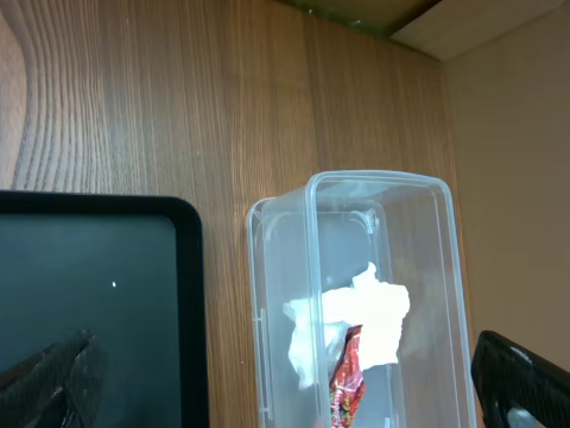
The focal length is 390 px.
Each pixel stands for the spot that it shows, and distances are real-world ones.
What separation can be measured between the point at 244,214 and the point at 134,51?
0.588ft

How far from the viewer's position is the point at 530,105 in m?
0.503

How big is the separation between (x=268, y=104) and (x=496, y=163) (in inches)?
13.48

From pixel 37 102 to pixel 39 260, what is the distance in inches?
4.85

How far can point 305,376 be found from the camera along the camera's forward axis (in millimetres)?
353

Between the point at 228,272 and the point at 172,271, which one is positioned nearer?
the point at 172,271

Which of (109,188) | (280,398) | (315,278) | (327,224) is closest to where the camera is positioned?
(315,278)

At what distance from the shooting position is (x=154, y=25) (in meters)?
0.362

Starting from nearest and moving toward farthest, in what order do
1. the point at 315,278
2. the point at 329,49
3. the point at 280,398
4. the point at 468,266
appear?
the point at 315,278
the point at 280,398
the point at 329,49
the point at 468,266

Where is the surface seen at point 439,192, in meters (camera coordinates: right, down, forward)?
(0.164, -0.023, 0.405)

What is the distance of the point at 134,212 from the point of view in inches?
12.76

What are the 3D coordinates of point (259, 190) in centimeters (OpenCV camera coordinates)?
(-2.6, -2.4, 40.0)

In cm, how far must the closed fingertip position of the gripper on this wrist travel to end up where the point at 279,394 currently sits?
30.8

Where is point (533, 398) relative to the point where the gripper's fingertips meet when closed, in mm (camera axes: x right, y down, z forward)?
(47, 1, -24)

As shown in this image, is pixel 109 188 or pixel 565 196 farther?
pixel 565 196

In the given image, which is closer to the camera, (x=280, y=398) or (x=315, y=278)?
(x=315, y=278)

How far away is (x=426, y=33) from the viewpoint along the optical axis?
0.539 m

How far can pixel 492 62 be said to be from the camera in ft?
1.784

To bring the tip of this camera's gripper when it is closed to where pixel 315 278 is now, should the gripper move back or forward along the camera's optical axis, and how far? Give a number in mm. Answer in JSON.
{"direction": "forward", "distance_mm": 203}

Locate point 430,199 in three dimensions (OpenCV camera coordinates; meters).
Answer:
(0.158, -0.016, 0.418)

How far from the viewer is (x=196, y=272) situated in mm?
334

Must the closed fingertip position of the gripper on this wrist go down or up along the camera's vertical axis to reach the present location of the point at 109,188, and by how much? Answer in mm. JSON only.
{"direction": "up", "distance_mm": 55}

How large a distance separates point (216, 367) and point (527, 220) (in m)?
0.435

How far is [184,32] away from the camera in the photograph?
0.378 metres

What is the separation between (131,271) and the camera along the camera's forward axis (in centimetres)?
32.0

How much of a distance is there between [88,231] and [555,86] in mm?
554

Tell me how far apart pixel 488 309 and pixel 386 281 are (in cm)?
19.0
